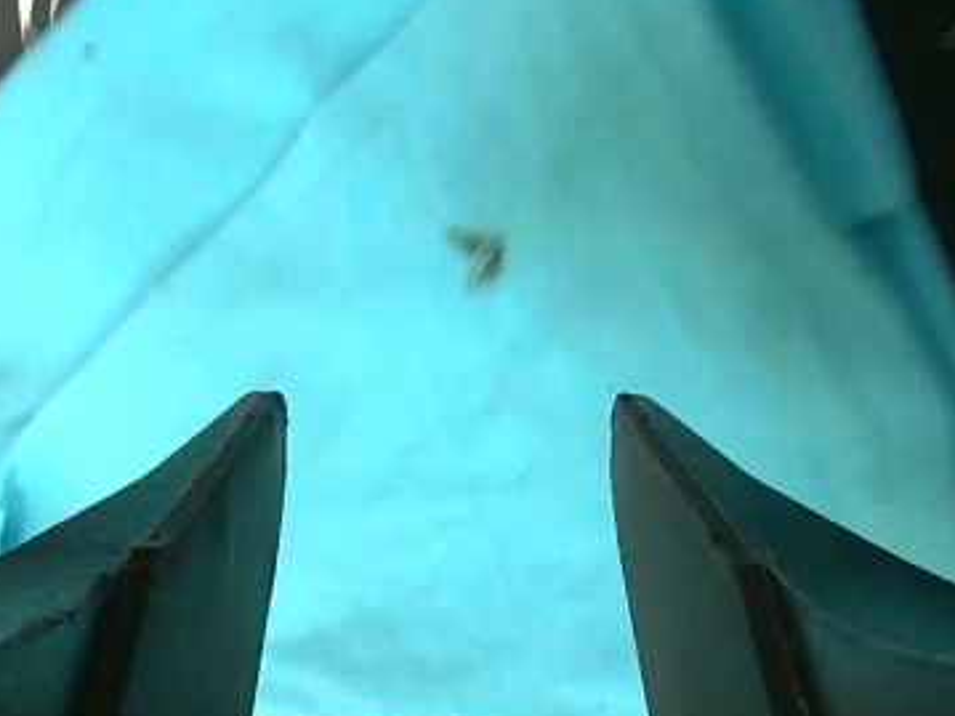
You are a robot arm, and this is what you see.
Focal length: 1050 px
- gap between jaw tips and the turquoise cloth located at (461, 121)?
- About 5.7 cm from the turquoise cloth.
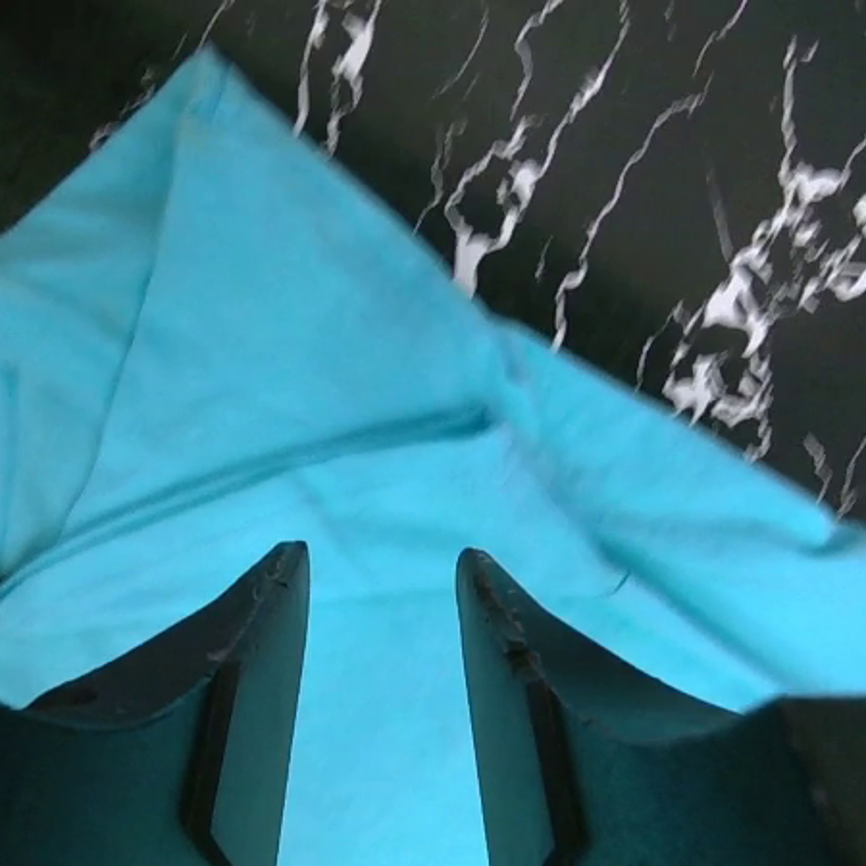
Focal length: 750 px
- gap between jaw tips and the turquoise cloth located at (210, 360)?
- About 10.6 cm from the turquoise cloth.
